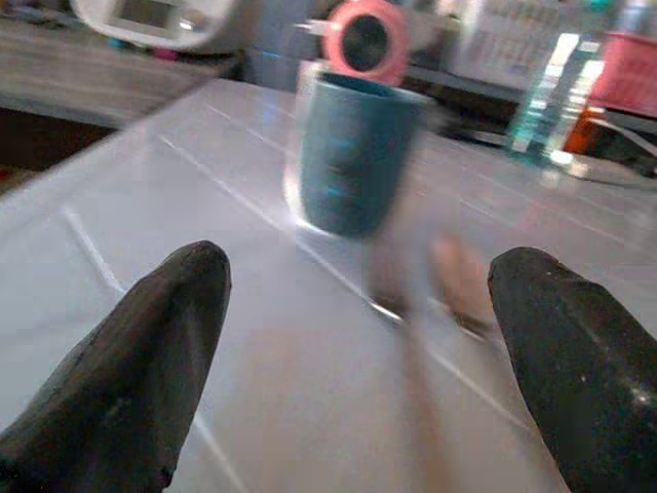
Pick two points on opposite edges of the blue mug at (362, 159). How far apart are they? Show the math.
Real size ≈ 6.2 cm
Endpoints: (302, 139), (401, 173)
Apparent size = sqrt((401 - 302)^2 + (173 - 139)^2) = 105 px
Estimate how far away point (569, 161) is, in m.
0.595
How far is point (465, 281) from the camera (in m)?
0.222
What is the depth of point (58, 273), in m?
0.183
